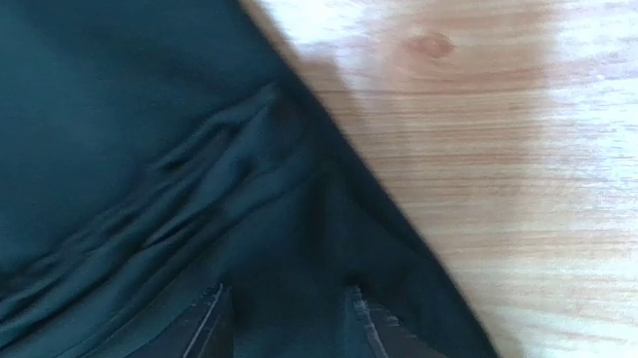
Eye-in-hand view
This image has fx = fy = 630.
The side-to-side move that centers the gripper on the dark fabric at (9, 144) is 0.075 m to the left.
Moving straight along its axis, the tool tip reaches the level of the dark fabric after 0.043 m.
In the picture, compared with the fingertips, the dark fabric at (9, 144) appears higher.
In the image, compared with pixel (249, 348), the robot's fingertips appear higher.
